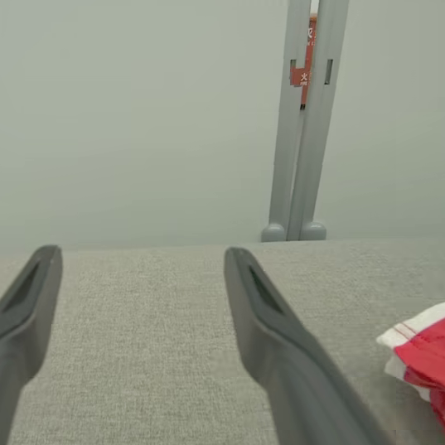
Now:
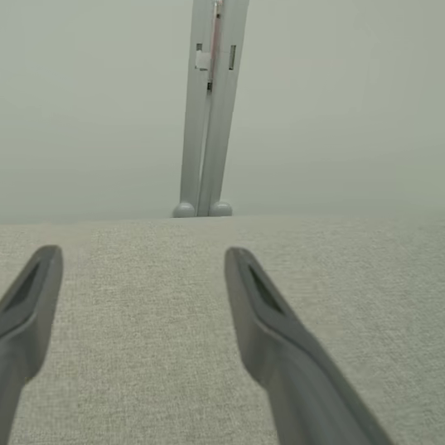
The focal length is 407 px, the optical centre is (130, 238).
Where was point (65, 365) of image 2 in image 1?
[192, 403]
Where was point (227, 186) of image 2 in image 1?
[322, 206]
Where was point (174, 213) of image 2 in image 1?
[262, 235]
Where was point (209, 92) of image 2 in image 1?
[302, 109]
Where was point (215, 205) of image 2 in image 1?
[308, 226]
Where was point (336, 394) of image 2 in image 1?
on the gripper
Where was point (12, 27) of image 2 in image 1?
[103, 55]
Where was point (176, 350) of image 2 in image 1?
hidden
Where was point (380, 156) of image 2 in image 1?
out of view
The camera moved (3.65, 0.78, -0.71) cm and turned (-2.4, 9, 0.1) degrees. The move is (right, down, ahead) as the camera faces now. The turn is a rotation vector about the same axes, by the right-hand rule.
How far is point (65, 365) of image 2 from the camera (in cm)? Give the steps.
Match in image 1: (192, 403)
Lens distortion: small
Without the rotation = (192, 403) rotated by (2.4, -9, -0.1) degrees = (127, 382)
Disparity in x = 127 - 65 = 62 px
Pixels from centre = 127 - 130 = -3 px
Depth = (focal length * move right - pixels from centre * move ahead) / disparity = (407 * 3.65 - (-3) * (-0.71)) / 62 = (1485.55 - 2.13) / 62 = 1483.42 / 62 = 23.9 cm
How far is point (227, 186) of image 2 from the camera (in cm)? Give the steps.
Match in image 1: (322, 206)
Lens distortion: small
Without the rotation = (322, 206) rotated by (2.4, -9, -0.1) degrees = (249, 191)
Disparity in x = 249 - 227 = 22 px
Pixels from centre = 249 - 130 = 119 px
Depth = (focal length * move right - pixels from centre * move ahead) / disparity = (407 * 3.65 - 119 * (-0.71)) / 22 = (1485.55 - (-84.49)) / 22 = 1570.04 / 22 = 71.4 cm
